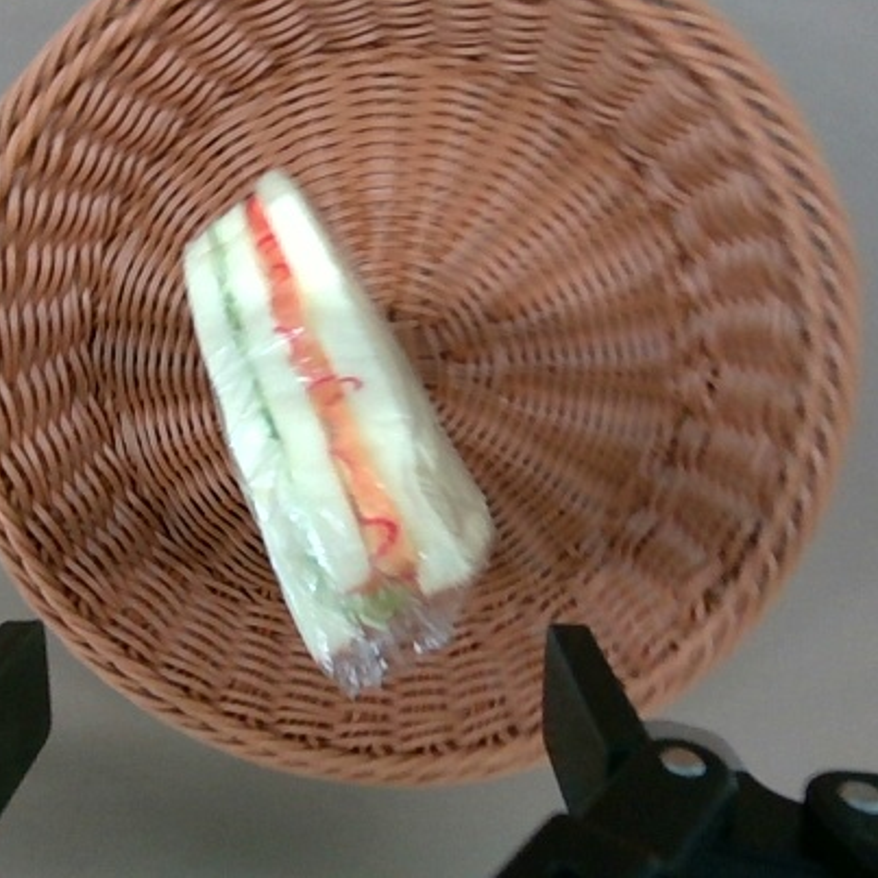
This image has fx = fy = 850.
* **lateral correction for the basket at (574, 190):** right by 8.6cm
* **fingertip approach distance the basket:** 14.7cm
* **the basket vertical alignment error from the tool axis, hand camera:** up by 9.0cm
